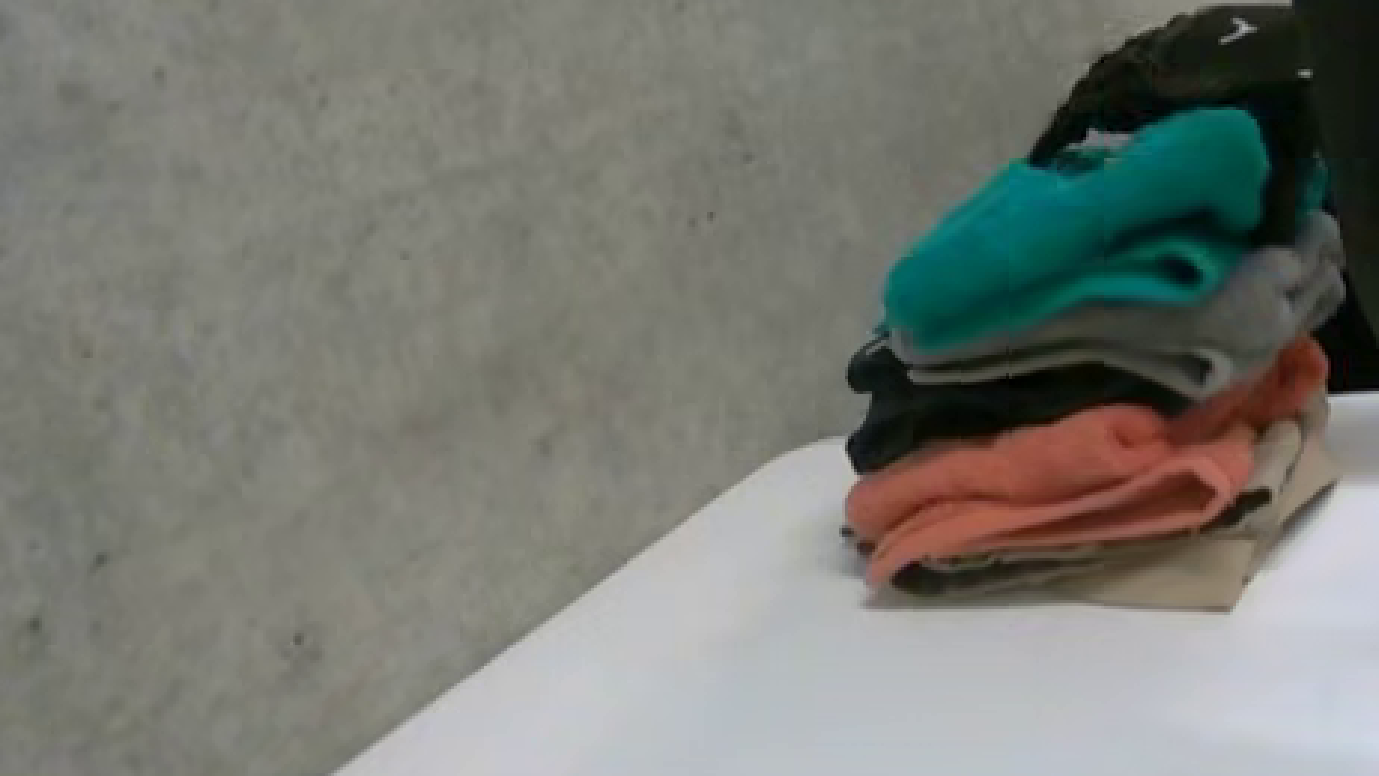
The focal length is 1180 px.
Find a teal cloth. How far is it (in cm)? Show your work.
Pixel: (1147, 222)
Edge pixels: (886, 296), (1264, 185)
Apparent span = sqrt((1264 - 886)**2 + (296 - 185)**2) = 394 px
Actual span ~ 20.2 cm
Distance = focal length * actual span / apparent span = 1180 * 20.2 / 394 = 60.5 cm
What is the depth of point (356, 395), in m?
0.712
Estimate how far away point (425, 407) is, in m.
0.749
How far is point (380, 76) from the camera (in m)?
0.762
